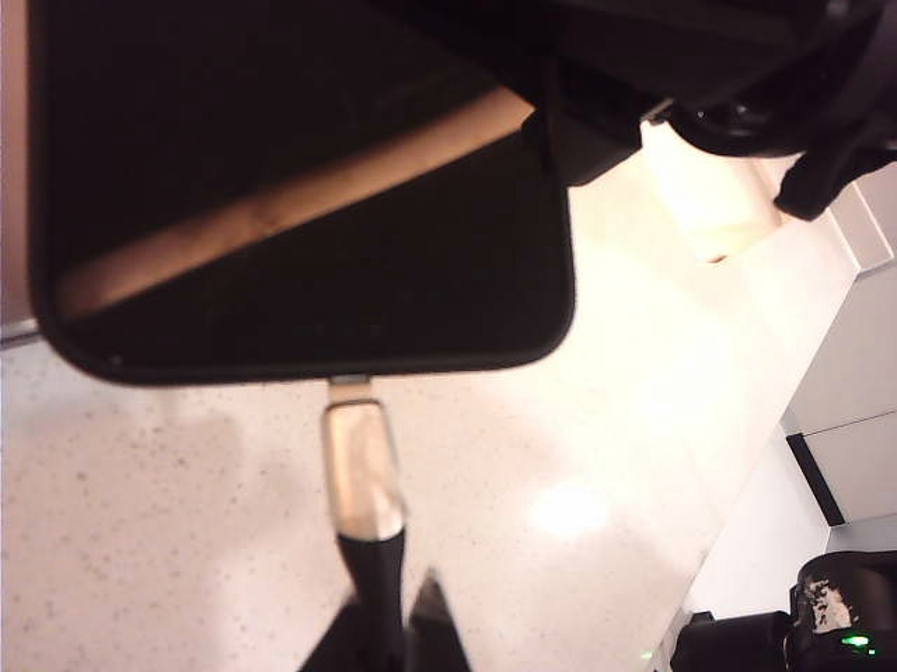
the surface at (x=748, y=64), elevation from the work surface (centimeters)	14.9
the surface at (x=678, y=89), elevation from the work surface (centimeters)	13.8
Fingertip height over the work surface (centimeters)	8.7
